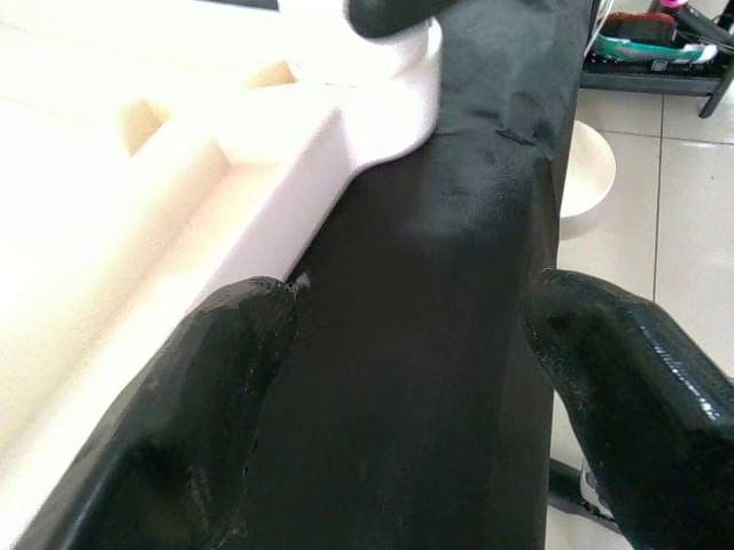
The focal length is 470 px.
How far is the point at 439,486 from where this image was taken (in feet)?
0.458

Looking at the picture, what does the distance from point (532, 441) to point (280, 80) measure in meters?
0.158

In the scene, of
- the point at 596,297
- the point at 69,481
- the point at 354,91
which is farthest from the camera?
the point at 354,91

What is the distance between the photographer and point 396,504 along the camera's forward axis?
0.443ft

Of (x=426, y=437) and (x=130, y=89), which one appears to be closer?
(x=426, y=437)

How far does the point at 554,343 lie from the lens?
8.8 centimetres

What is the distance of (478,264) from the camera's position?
0.584 feet

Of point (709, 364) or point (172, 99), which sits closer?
point (709, 364)

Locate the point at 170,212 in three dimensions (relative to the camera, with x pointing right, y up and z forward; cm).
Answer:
(-6.7, 2.2, 15.4)

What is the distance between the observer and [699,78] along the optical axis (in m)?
0.986

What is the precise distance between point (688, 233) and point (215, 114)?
3.089 ft

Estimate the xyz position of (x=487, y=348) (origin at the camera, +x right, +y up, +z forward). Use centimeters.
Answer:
(4.0, -2.5, 16.2)

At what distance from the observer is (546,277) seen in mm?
93

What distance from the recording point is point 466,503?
0.138m

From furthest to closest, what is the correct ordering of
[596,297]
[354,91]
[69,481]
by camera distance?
[354,91], [596,297], [69,481]

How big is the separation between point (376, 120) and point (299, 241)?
5.5cm

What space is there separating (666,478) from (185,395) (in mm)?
64

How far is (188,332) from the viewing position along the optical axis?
0.071 m

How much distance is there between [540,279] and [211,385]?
0.066m

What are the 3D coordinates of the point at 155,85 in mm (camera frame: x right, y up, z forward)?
(-87, 77, 185)

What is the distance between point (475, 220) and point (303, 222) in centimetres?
6.9

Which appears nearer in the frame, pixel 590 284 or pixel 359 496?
pixel 590 284

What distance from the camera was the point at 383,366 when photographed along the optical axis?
155 millimetres
